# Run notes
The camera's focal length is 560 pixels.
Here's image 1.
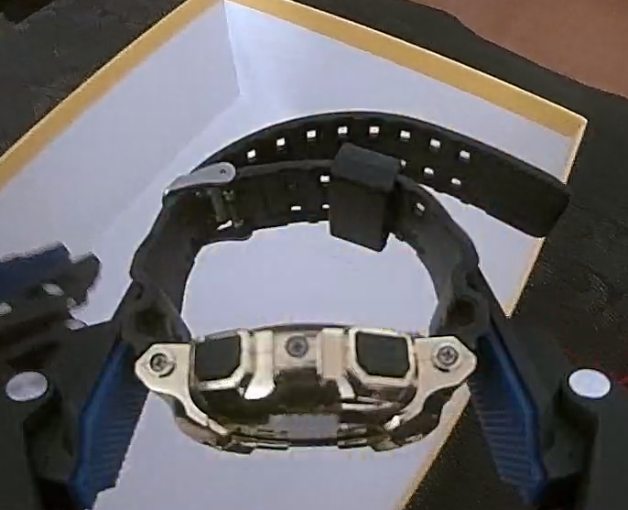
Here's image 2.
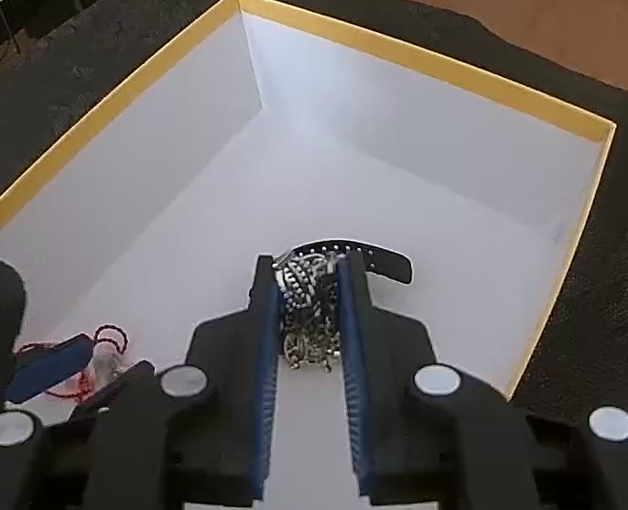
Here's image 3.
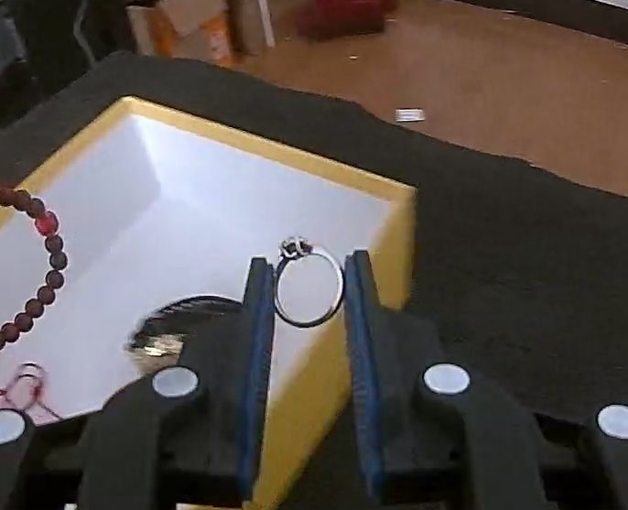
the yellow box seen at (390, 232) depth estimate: 307 mm
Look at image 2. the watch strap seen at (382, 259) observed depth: 307 mm
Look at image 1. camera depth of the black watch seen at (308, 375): 80 mm
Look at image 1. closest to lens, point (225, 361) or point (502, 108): Point (225, 361)
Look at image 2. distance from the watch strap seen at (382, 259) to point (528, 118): 109 mm
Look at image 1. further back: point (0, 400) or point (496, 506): Point (496, 506)
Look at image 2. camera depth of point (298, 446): 284 mm
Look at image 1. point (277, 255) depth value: 341 mm
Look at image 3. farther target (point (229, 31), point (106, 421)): Point (229, 31)
